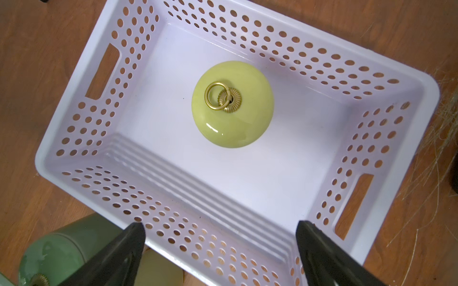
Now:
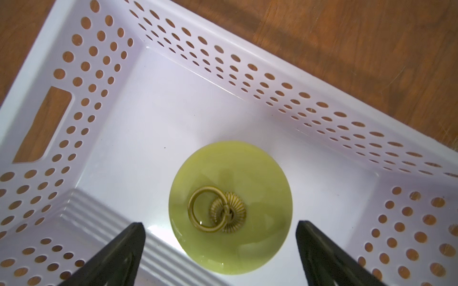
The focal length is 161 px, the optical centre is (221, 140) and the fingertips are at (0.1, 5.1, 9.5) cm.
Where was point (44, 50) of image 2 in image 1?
[107, 16]
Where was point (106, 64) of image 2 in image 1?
[141, 33]
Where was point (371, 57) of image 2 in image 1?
[345, 17]
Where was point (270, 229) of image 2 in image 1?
[255, 117]
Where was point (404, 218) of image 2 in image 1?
[368, 129]
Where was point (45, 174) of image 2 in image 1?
[101, 112]
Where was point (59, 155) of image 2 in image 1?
[110, 100]
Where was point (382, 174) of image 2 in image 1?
[356, 106]
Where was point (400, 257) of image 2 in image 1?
[363, 154]
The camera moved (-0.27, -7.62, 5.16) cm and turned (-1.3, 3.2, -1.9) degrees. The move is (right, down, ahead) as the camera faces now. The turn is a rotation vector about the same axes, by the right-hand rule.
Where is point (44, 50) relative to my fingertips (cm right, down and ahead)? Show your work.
In image 1: (107, 16)
Lens distortion: small
Corrected for the turn = (107, 16) rotated by (1.3, -3.2, 1.9) degrees = (95, 0)
Shift in x = 95 - 44 = 51 px
Pixels from centre = 95 - 221 = -126 px
Depth = (focal length * move right - pixels from centre * move ahead) / shift = (161 * (-0.27) - (-126) * 5.16) / 51 = (-43.47 - (-650.16)) / 51 = 606.69 / 51 = 11.9 cm
Right of the camera: about -13.2 cm
Down from the camera: about -6.3 cm
From the fingertips = (right, down, depth) - fingertips = (-13.2, -6.3, 11.9) - (0.1, 5.1, 9.5) = (-13.3, -11.4, 2.4) cm
Between the fingers? no
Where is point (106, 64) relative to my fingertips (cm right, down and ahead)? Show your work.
In image 1: (141, 33)
Lens distortion: small, but non-square pixels can throw off triangulation
Depth: about 16.3 cm
Right of the camera: about -11.7 cm
Down from the camera: about -7.2 cm
From the fingertips = (right, down, depth) - fingertips = (-11.7, -7.2, 16.3) - (0.1, 5.1, 9.5) = (-11.8, -12.3, 6.8) cm
Between the fingers? no
